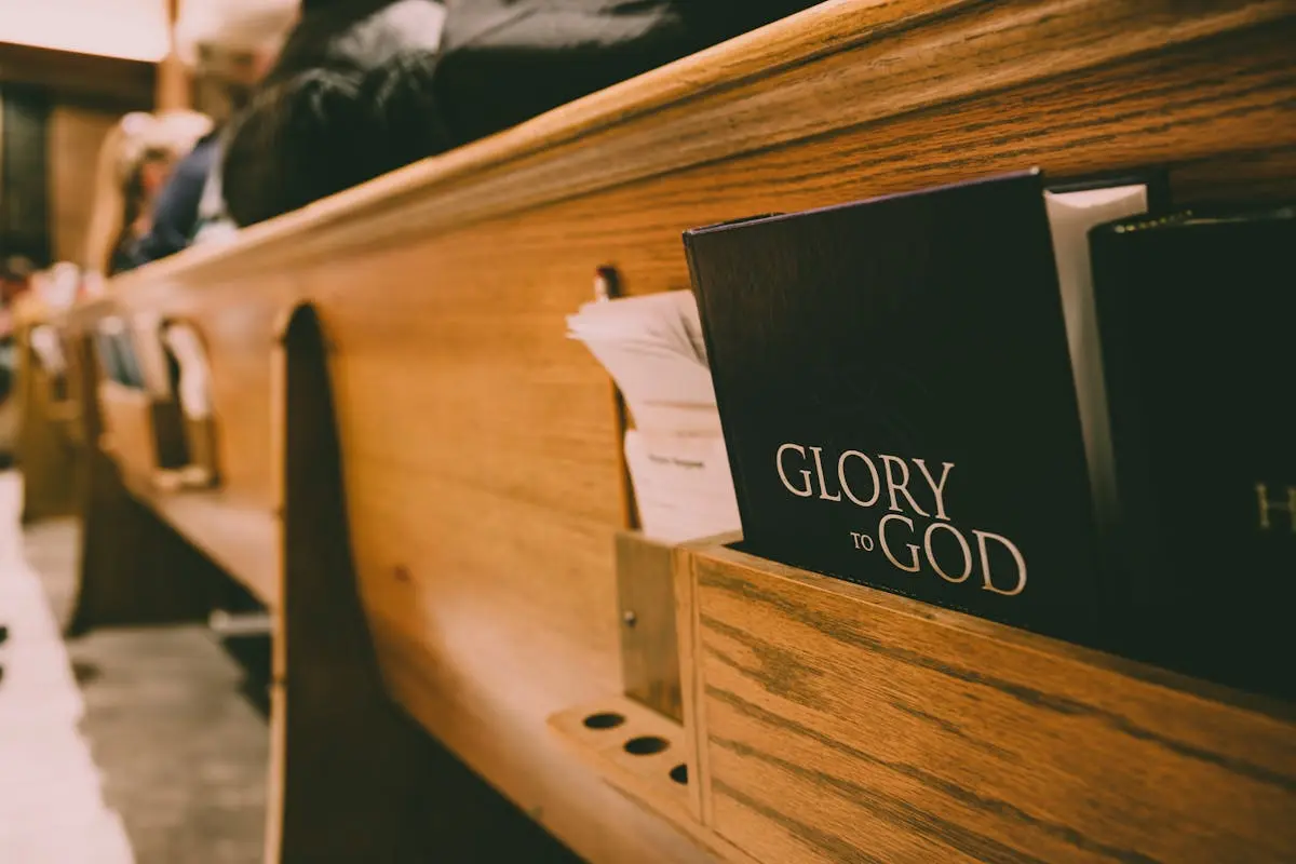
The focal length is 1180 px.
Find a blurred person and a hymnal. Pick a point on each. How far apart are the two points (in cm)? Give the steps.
Blurred person: at (134, 181), depth ≈ 254.0 cm
Hymnal: at (909, 397), depth ≈ 59.9 cm
Difference across the image ≈ 134.6 cm
Depth difference = 254.0 − 59.9 = 194.1 cm
Total distance = √(difference across the image² + depth difference²) = √(134.6² + 194.1²) = 236.2 cm
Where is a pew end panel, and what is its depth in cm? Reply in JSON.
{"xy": [130, 534], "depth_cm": 219.2}
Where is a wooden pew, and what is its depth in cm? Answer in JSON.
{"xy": [44, 423], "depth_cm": 329.8}
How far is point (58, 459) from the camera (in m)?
3.27
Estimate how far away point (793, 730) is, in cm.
64.2
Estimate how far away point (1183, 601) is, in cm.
55.9
